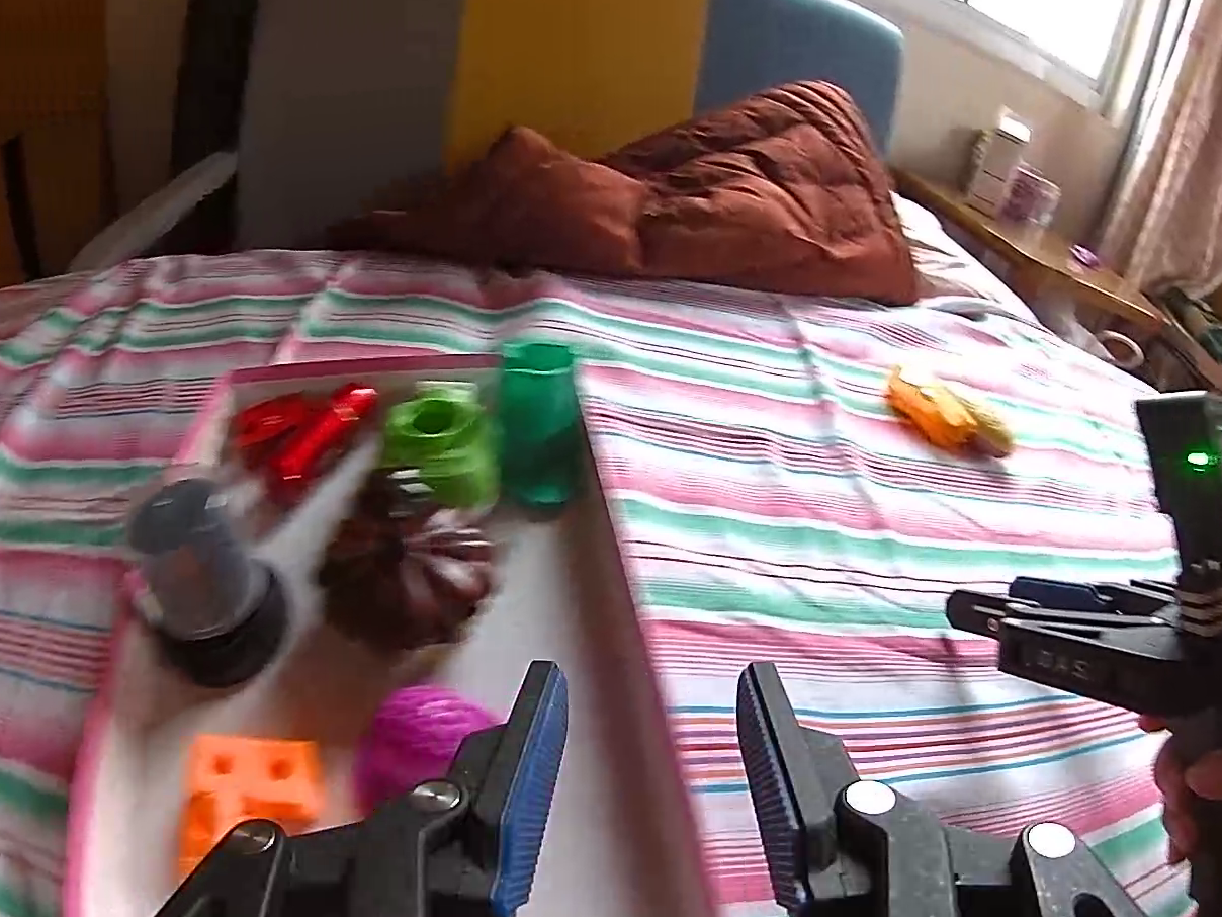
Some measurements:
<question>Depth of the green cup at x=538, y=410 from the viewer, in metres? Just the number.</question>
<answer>0.259</answer>
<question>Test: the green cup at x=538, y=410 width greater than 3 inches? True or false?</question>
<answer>False.</answer>
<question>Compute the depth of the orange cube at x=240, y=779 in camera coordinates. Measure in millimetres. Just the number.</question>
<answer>141</answer>
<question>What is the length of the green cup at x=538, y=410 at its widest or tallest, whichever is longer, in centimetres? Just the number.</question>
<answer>7.4</answer>
